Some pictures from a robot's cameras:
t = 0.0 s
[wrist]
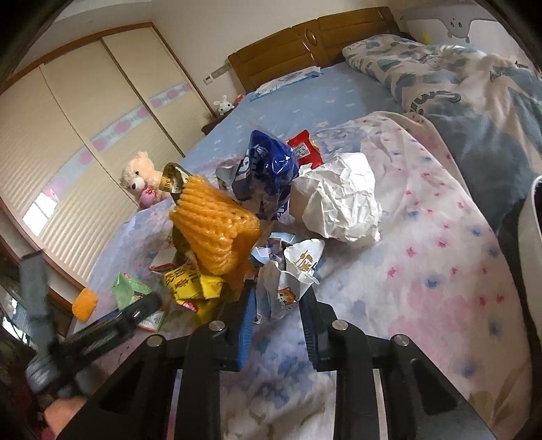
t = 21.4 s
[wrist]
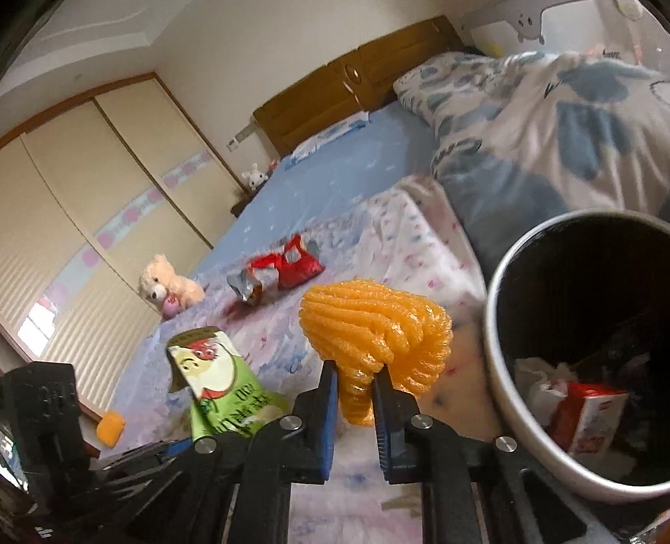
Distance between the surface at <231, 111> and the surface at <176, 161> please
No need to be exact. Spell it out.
six hundred sixty-one millimetres
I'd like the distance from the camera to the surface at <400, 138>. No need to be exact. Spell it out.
nine hundred sixty-four millimetres
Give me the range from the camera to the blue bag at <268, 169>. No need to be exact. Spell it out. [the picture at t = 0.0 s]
one hundred twenty-nine millimetres
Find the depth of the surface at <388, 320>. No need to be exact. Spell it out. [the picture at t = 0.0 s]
one hundred four millimetres
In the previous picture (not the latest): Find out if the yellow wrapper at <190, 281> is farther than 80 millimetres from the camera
yes
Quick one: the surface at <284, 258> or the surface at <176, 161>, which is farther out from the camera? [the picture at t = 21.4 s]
the surface at <176, 161>
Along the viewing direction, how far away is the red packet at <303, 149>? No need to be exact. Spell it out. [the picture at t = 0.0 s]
two hundred two millimetres
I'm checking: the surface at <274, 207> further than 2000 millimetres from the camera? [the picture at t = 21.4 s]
no
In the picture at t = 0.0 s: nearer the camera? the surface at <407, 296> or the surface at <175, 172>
the surface at <407, 296>
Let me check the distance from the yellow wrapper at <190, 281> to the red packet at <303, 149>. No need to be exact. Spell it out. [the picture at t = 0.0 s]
one hundred sixty-five millimetres
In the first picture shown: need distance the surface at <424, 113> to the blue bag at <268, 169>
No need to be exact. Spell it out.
two hundred seventy-six millimetres
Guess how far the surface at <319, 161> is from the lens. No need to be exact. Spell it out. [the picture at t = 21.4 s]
one thousand four hundred twenty millimetres
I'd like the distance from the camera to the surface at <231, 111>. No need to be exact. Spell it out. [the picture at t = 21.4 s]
two thousand one hundred twenty-six millimetres
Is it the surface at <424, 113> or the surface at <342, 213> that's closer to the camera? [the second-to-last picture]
the surface at <342, 213>
